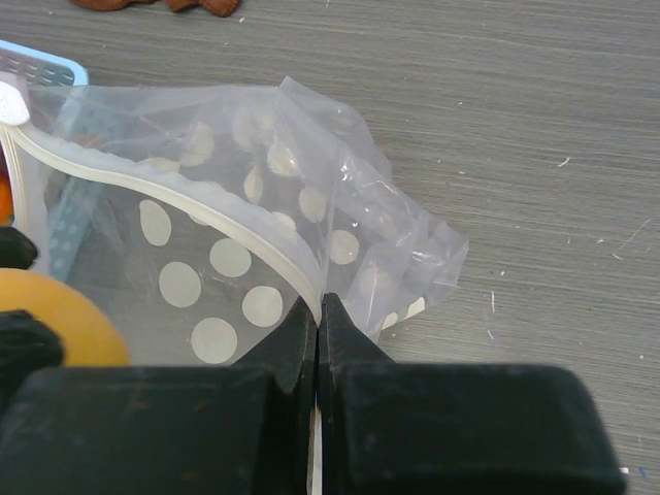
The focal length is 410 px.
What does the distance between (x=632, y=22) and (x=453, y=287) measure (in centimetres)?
29.5

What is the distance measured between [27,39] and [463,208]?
0.433 meters

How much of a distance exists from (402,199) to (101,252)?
26.1 centimetres

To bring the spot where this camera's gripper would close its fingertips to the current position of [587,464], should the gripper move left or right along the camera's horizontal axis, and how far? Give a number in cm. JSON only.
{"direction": "right", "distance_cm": 2.2}

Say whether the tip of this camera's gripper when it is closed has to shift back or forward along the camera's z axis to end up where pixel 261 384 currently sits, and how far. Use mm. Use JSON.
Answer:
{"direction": "back", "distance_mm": 110}

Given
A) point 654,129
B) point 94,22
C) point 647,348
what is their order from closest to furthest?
1. point 647,348
2. point 654,129
3. point 94,22

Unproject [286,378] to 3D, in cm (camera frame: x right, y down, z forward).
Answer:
(-0.7, 2.3, 7.3)

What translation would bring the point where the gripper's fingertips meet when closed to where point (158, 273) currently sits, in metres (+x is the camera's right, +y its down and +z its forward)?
(-0.138, 0.000, 0.190)

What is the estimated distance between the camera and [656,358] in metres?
0.317

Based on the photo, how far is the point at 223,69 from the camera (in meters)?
0.369

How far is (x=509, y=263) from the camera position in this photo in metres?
0.333

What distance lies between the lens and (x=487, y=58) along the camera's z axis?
0.362m

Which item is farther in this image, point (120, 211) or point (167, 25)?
point (167, 25)

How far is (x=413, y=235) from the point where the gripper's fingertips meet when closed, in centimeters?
19.7

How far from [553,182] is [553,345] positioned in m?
0.137

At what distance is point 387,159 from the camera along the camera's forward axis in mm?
350

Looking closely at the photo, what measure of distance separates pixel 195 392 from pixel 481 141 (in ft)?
1.197

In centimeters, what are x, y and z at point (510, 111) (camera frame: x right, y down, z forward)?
(16.4, -12.3, 35.3)

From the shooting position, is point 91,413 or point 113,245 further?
point 113,245

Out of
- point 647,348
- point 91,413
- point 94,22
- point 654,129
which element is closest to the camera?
point 91,413

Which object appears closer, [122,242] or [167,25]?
[122,242]

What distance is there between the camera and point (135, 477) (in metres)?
0.030

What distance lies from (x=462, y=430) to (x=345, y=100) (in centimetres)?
36.1

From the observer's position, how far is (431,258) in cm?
32.9

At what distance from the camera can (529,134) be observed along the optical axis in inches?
13.77

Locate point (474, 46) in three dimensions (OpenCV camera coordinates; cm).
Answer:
(13.7, -18.6, 36.4)

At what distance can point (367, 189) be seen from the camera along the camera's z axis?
0.335m
